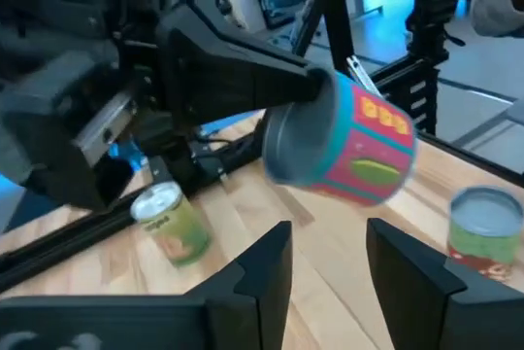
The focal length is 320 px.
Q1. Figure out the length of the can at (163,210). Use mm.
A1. around 116 mm

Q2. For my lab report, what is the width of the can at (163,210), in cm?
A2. around 6.2 cm

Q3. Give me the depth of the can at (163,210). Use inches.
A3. around 15.3 in

